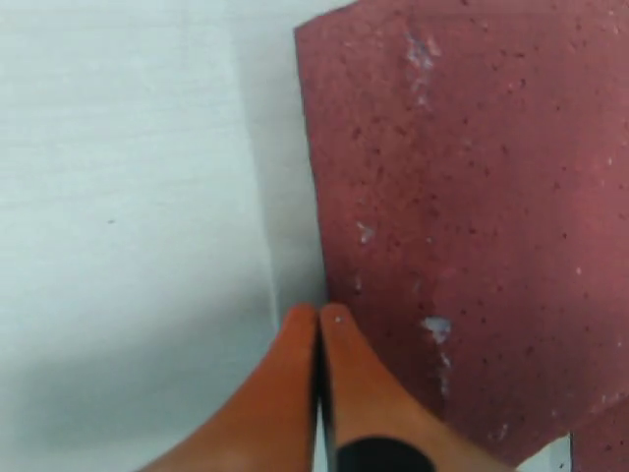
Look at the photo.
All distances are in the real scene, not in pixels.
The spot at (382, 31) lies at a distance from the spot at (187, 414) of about 4 in.
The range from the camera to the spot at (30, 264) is 4 in.
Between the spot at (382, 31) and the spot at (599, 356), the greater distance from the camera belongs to the spot at (599, 356).
